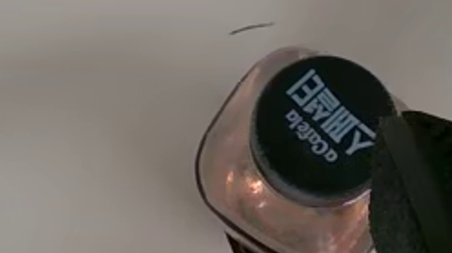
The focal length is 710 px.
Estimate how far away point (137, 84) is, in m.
0.37
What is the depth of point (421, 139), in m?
0.11
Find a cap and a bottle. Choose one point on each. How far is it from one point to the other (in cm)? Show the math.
Cap: at (318, 110), depth ≈ 19.3 cm
Bottle: at (287, 150), depth ≈ 19.0 cm
Gap in the image plane ≈ 1.4 cm
Depth gap = 19.3 - 19.0 = 0.3 cm
Straight-line distance = √(gap in the image plane² + depth gap²) = √(1.4² + 0.3²) = 1.4 cm
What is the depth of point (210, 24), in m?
0.38
